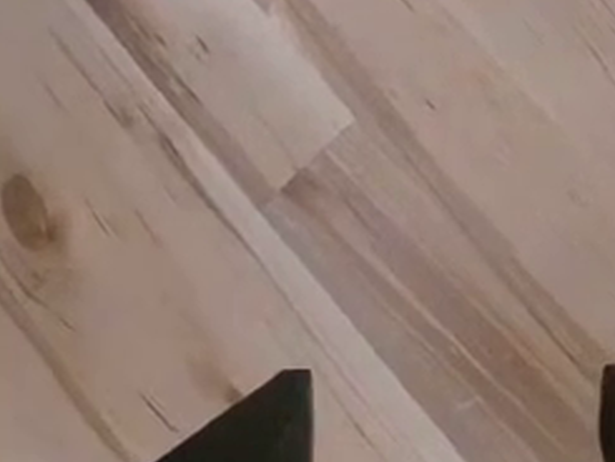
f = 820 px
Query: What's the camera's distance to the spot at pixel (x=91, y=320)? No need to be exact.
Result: around 11 in
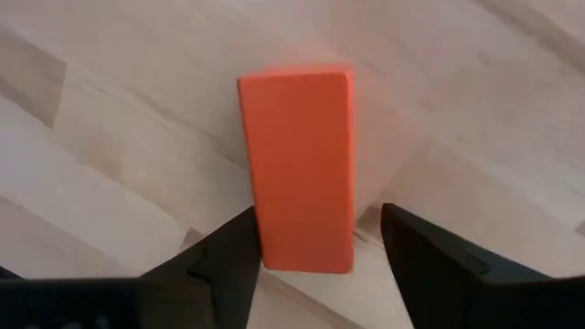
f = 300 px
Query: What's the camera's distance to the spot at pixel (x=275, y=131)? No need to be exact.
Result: around 3 in
